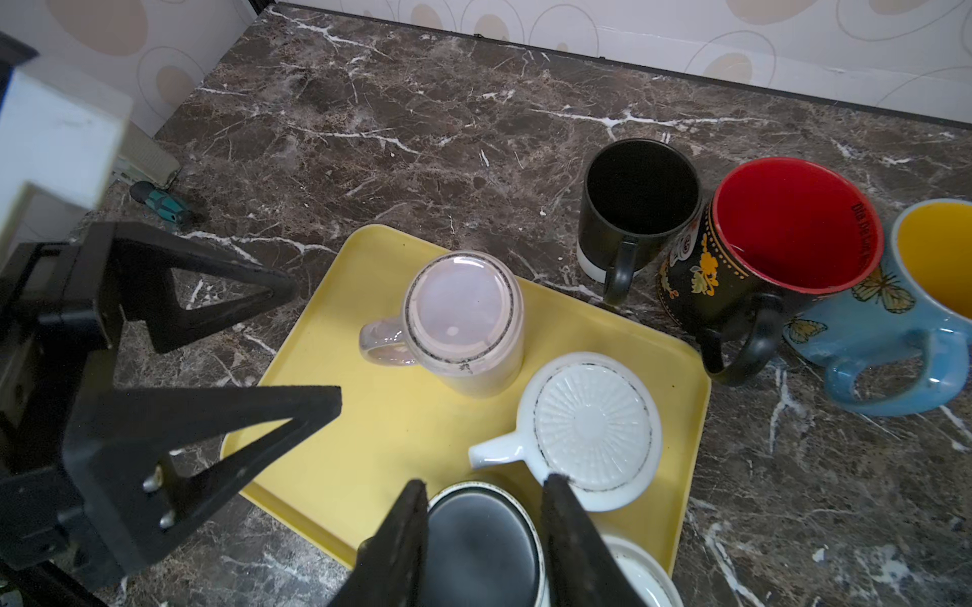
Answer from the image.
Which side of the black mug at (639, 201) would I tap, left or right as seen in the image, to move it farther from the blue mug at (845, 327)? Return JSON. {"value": "right"}
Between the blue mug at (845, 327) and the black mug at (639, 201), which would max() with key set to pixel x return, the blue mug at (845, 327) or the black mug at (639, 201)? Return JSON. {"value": "the blue mug"}
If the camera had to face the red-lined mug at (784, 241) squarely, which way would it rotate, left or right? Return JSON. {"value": "right"}
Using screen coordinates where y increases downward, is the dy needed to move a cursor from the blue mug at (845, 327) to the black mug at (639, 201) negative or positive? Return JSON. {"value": "negative"}
